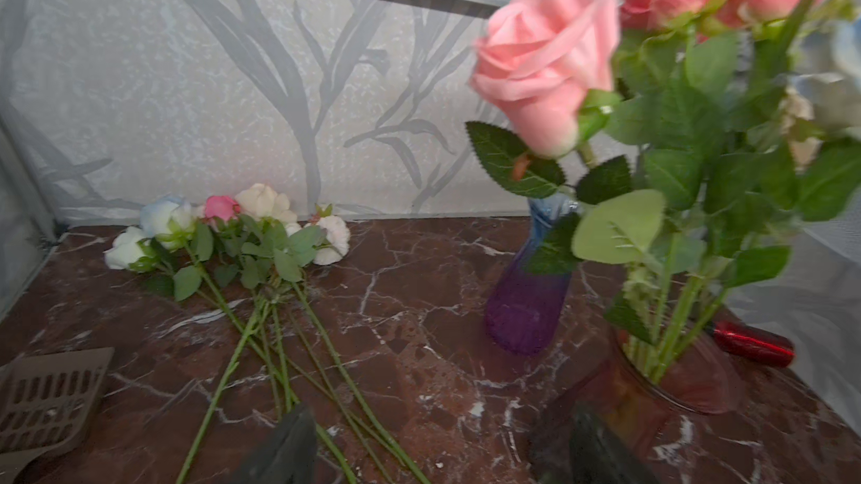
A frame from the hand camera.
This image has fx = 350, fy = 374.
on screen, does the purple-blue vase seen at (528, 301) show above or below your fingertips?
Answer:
The purple-blue vase seen at (528, 301) appears above the fingertips in the photo.
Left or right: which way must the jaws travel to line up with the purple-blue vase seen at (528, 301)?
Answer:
My answer: right.
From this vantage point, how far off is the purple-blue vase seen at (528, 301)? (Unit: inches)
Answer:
It's roughly 18.2 inches from the lens.
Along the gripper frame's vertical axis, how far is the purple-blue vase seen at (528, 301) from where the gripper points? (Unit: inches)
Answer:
You'd move 8.1 inches down.
